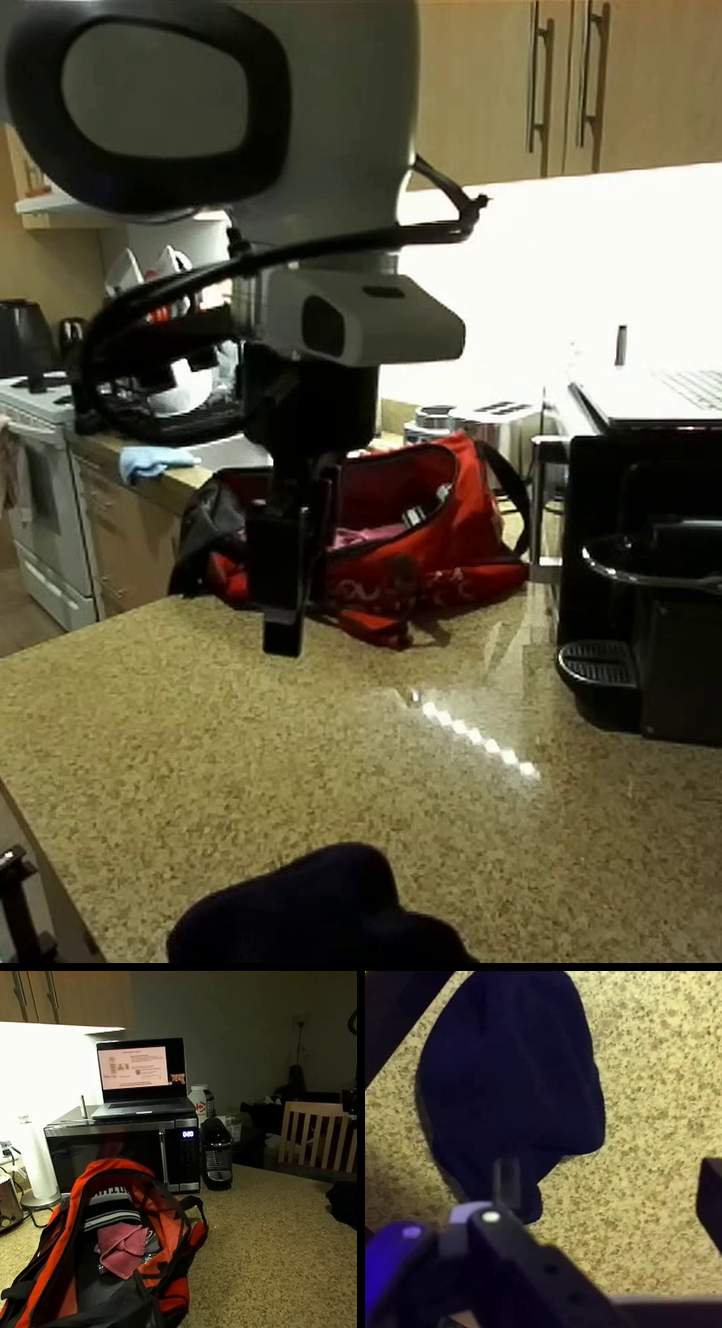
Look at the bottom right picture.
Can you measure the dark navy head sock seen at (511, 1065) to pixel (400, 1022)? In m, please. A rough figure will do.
Approximately 0.92 m.
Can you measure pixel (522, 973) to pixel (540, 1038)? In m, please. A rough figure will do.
Approximately 0.05 m.
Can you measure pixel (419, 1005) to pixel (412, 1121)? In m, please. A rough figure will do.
Approximately 0.85 m.
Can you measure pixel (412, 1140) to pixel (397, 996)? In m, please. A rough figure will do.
Approximately 0.87 m.
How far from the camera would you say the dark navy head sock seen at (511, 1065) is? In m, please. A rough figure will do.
Approximately 0.40 m.
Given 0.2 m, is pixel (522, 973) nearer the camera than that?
No.
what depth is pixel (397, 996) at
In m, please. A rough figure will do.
Approximately 1.20 m.
